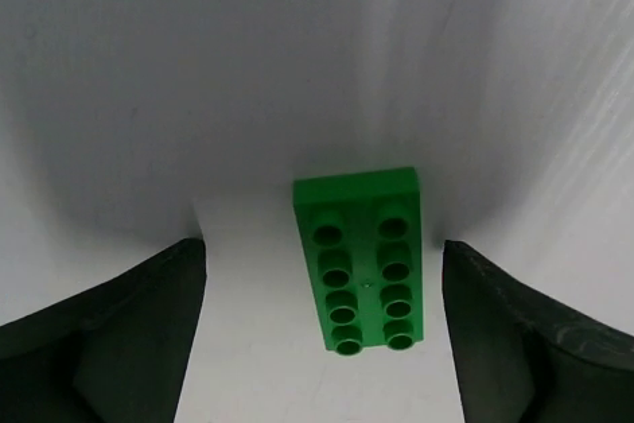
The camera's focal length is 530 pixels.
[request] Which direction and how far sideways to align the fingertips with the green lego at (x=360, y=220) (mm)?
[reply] My estimate is 10 mm to the right.
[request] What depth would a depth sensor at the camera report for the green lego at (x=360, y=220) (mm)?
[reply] 135 mm or so.
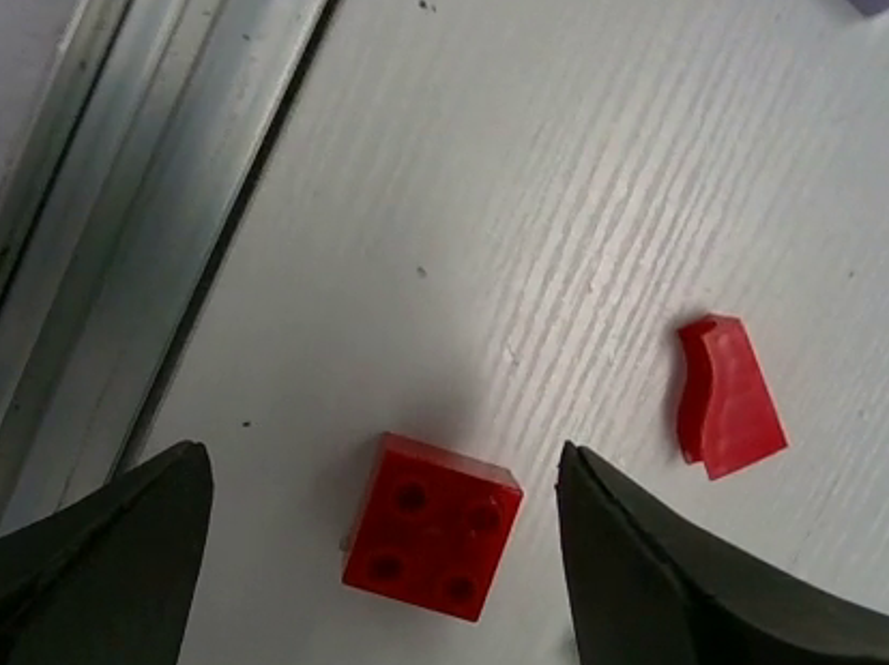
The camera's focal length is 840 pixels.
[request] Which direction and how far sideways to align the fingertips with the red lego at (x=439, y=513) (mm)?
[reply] My estimate is 11 mm to the right.
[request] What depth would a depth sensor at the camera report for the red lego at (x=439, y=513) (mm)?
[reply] 181 mm or so.
